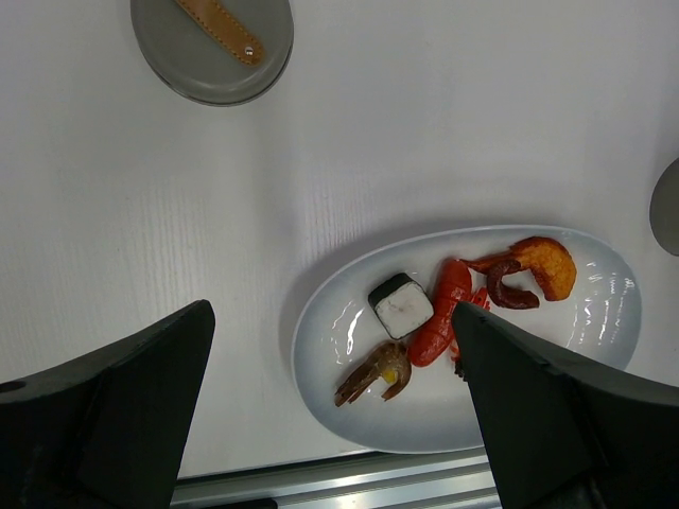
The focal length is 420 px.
Q: If the arm must grab whichever item is horizontally nearer the right edge of the image, which does it take, the shrimp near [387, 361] or the round grey lid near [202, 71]?
A: The shrimp.
Q: Measured horizontally, which side edge of the photo is a longer distance from the round grey lid: right or left?
A: Right.
Q: Ranked by vertical place in the image, with rank 1 nearest the top edge, which of the round grey lid or the shrimp has the higher-numbered rank?
A: The shrimp.
